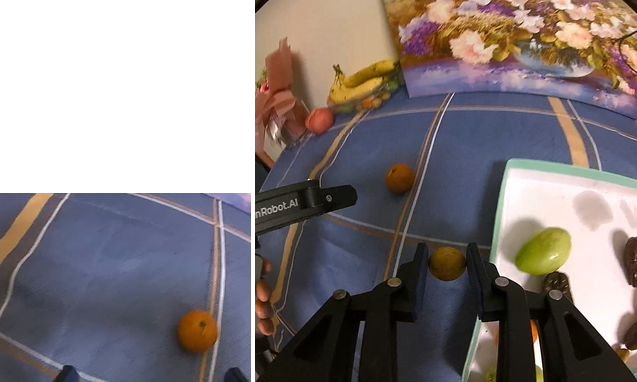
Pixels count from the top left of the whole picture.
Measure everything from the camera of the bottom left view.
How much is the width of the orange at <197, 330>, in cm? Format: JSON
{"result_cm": 3.5}

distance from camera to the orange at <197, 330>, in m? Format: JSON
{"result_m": 0.172}

